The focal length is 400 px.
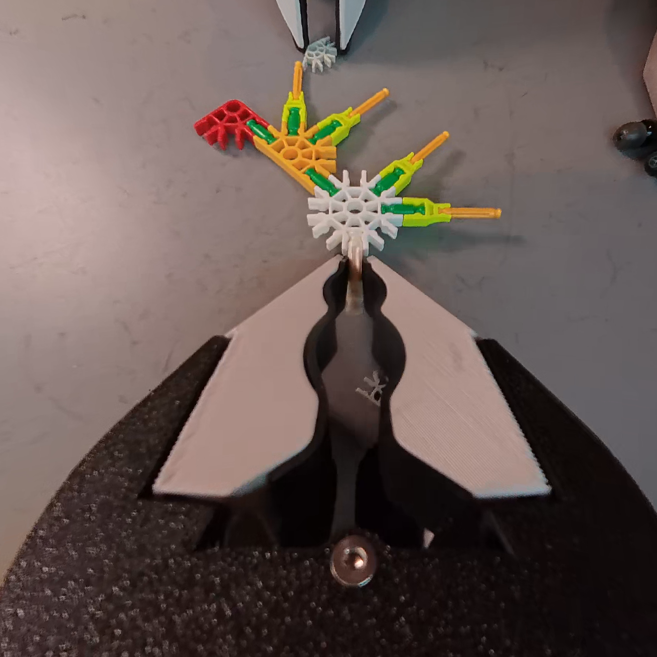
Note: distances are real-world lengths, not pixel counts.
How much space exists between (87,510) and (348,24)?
21.0 cm

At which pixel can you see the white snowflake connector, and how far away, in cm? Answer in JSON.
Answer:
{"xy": [353, 209], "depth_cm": 16.1}

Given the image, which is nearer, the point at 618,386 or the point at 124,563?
the point at 124,563

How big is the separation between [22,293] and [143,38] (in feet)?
0.444

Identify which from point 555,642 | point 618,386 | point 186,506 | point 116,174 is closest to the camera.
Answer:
point 555,642

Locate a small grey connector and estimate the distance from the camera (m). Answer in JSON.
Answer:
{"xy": [321, 54], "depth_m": 0.188}

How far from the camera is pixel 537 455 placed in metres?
0.069

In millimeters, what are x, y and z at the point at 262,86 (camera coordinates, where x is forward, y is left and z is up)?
(189, 31, 116)

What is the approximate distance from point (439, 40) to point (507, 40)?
0.036 metres

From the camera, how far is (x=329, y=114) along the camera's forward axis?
184 millimetres

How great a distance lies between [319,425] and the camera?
0.077m

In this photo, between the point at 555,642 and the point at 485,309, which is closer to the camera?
the point at 555,642

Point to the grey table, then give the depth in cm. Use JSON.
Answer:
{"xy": [88, 239], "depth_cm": 17.1}

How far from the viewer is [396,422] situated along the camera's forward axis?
7.6 centimetres

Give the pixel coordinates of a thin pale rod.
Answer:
(356, 276)

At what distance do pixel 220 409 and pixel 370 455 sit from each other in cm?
7.9

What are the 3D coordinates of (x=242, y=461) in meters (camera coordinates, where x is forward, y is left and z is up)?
(0.071, 0.014, -0.022)

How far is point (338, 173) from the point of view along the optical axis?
6.91 inches

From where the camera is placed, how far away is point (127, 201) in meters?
0.175

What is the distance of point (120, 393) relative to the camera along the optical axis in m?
0.154

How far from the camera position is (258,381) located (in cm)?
8.7
